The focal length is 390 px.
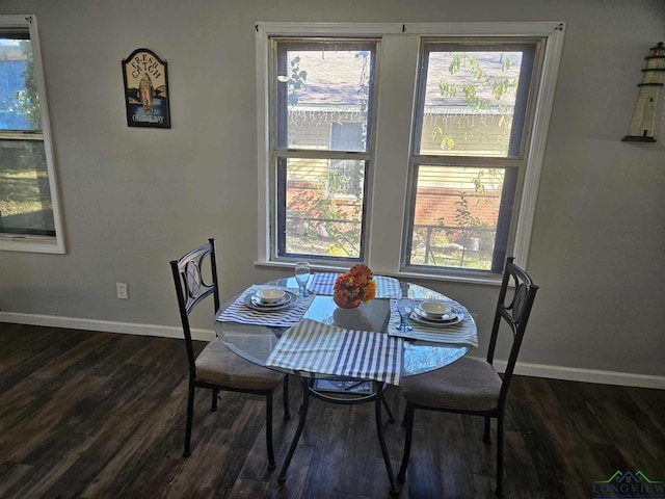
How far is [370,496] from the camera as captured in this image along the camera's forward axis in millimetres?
1581

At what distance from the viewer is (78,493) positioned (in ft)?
5.12

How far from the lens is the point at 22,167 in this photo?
107 inches

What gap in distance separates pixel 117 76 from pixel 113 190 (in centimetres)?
71

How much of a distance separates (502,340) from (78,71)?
3131mm

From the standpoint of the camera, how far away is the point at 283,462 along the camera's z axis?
1738 millimetres

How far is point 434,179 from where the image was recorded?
236 centimetres

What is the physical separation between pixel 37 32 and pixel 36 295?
1.77 meters

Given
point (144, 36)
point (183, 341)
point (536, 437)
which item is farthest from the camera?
point (183, 341)

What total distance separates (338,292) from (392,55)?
1367mm

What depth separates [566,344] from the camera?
2410 millimetres

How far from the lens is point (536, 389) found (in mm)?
2352

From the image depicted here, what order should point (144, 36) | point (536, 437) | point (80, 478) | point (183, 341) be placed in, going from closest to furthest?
point (80, 478) → point (536, 437) → point (144, 36) → point (183, 341)

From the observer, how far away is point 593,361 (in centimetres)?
241

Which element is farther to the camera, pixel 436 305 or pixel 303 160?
pixel 303 160

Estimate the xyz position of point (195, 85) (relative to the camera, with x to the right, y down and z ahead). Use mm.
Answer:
(-815, -976, 2344)

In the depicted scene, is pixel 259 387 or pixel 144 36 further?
pixel 144 36

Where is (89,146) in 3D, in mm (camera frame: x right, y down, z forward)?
(-1570, -669, 2543)

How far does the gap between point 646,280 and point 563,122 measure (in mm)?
1037

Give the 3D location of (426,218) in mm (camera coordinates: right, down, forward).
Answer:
(583, -190, 2436)

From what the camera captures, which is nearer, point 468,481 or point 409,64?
point 468,481

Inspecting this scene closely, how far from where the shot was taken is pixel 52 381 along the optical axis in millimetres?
2270

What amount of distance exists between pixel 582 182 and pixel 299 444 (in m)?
2.03
